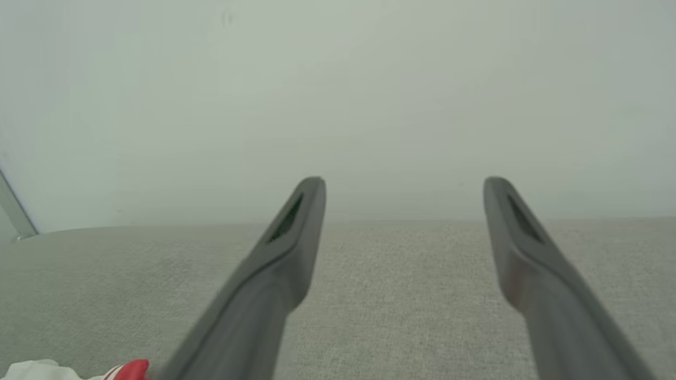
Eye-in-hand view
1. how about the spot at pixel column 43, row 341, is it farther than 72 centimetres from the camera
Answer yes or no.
no
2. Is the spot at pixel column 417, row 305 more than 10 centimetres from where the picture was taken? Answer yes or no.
yes
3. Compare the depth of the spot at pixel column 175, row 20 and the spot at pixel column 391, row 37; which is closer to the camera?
spot at pixel column 391, row 37
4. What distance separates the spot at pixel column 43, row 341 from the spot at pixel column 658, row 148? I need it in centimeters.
71.3
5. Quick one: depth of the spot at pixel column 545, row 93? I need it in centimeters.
48.5
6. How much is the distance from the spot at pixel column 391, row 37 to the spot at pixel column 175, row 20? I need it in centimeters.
33.2
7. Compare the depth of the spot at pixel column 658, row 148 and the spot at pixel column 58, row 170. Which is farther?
spot at pixel column 58, row 170
